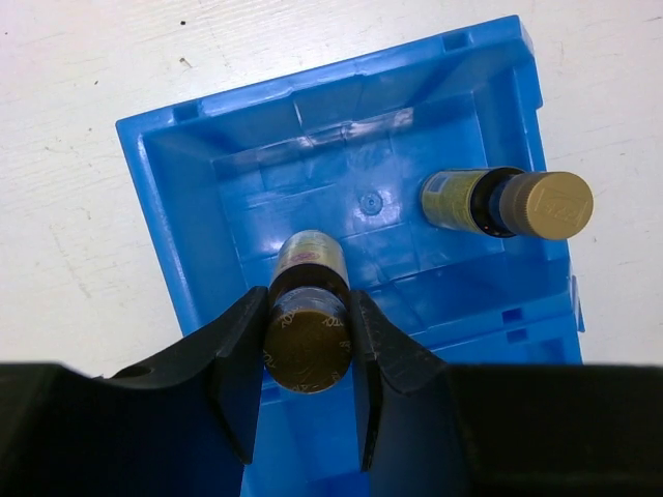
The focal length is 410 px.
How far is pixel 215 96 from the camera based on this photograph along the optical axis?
0.20 m

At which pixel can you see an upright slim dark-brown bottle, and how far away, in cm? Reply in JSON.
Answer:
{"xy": [307, 352], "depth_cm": 13.0}

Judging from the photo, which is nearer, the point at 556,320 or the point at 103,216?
the point at 556,320

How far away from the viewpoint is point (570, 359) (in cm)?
27.4

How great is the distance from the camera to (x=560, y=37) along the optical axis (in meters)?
0.30

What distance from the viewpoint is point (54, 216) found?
0.32m

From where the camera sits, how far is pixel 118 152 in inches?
12.18

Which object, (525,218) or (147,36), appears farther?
(147,36)

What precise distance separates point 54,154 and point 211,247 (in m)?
0.16

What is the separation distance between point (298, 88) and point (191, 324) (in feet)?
0.43

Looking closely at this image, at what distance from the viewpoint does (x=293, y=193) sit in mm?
311

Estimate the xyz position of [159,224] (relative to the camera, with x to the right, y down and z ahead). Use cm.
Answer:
(-8.4, -1.4, 20.7)

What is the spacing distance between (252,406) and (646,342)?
356 millimetres

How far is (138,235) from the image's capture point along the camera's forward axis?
1.042ft

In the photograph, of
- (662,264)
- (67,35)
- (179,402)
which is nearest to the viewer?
(179,402)

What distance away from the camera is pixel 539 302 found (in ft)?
0.69

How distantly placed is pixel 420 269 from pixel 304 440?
171 mm

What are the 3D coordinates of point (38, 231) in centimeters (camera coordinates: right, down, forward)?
(-22.4, -1.7, 31.7)
